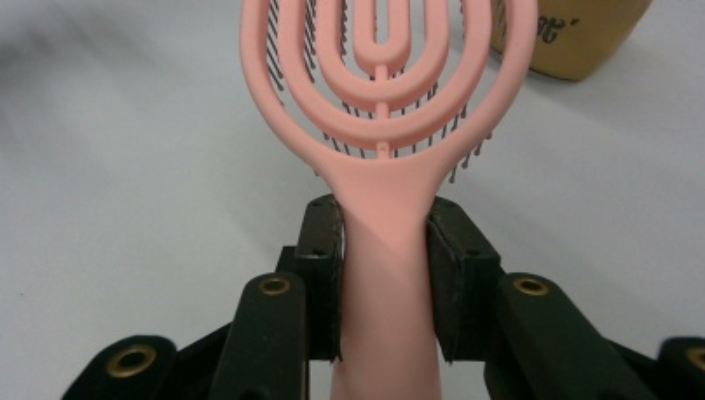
- Of point (409, 358) and point (84, 248), which has the smaller depth?
- point (409, 358)
- From the camera, how far is point (100, 257)?
- about 20 centimeters
- I need the actual distance from point (84, 248) to point (405, 189), not the on-screen one.
- about 20 centimeters
- Tell me how far into the scene point (554, 142) sits, measured from the camera.
- about 20 centimeters
- What's the depth of point (250, 266) in this frame?
- about 19 centimeters
- Point (561, 147) — depth?
- about 20 centimeters
- distance camera point (405, 189)
- about 8 centimeters
